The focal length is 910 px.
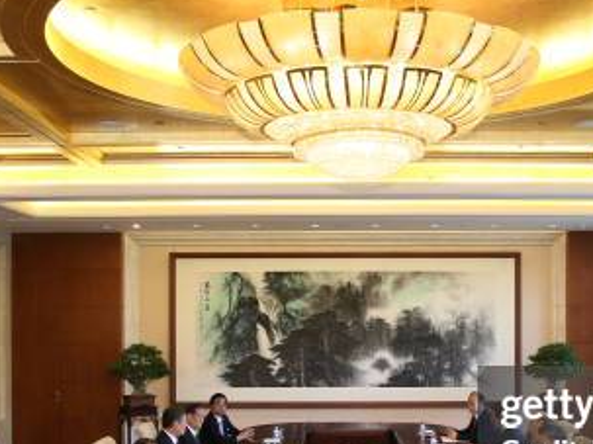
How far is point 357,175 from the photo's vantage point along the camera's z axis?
5122 mm

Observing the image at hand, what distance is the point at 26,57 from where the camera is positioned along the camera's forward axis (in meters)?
5.49

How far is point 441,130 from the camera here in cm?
484

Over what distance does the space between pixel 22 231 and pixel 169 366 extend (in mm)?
2773

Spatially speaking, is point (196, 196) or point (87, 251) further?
point (87, 251)

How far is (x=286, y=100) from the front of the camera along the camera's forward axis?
4.47 meters

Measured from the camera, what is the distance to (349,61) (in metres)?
4.18

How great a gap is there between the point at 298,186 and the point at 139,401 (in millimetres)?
4439

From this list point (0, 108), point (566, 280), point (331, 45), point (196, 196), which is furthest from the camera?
point (566, 280)

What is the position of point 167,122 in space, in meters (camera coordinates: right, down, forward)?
(-1.05, -0.81, 7.67)

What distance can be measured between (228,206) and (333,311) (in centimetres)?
275

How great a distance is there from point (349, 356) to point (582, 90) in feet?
23.7

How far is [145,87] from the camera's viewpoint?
6674 mm

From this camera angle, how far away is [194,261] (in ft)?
43.4

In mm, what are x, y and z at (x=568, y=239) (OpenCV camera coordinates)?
(3843, 243, 12577)

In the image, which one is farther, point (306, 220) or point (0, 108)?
point (306, 220)

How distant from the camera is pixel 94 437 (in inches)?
504

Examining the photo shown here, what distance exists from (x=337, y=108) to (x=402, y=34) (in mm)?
592

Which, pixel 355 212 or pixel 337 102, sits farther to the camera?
pixel 355 212

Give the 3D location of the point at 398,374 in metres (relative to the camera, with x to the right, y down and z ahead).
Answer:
(1.45, 2.18, 12.76)

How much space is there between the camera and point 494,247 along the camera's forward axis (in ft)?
42.6

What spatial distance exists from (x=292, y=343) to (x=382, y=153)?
838 cm

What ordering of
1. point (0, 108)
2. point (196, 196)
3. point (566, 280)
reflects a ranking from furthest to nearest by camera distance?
point (566, 280) > point (196, 196) > point (0, 108)
